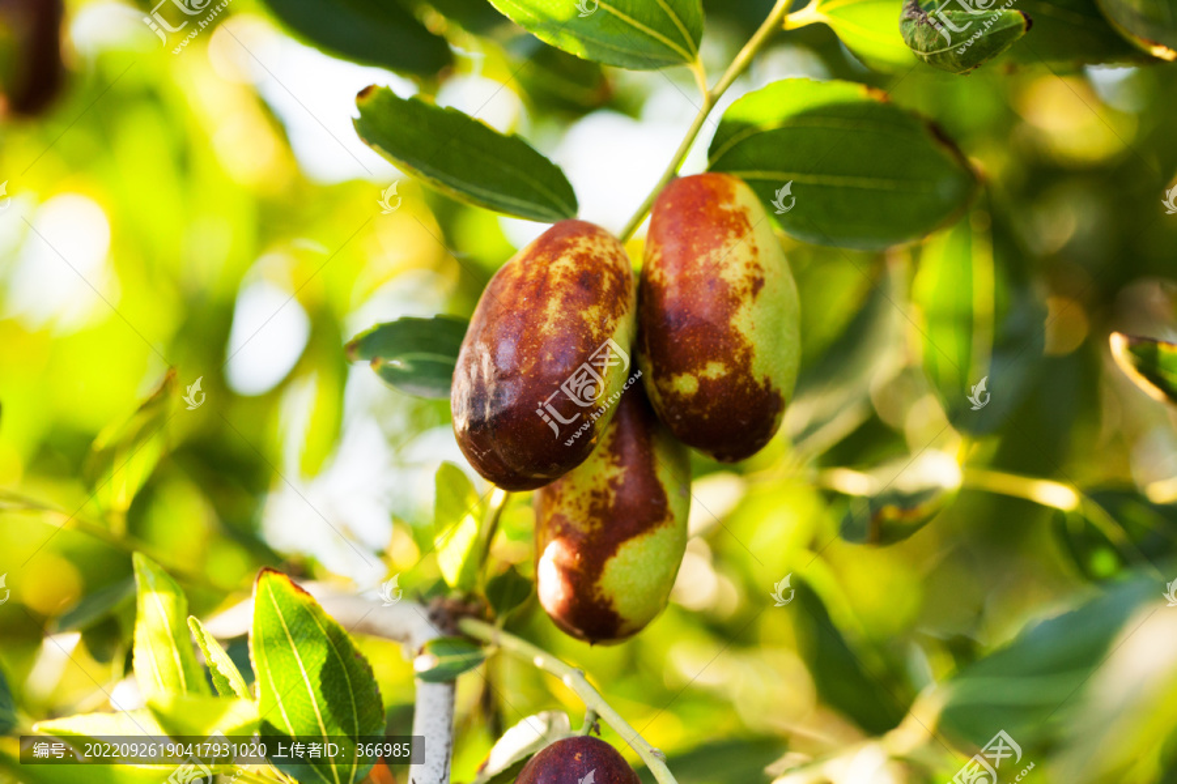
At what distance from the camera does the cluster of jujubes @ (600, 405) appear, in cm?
around 12.1 cm
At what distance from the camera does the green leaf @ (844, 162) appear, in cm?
around 15.0 cm
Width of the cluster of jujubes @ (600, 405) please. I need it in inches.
around 1.4 in
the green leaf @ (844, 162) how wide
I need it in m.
around 0.021 m
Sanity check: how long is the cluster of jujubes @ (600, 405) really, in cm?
around 5.2 cm
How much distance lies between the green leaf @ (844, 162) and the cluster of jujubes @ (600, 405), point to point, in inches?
around 2.1 in
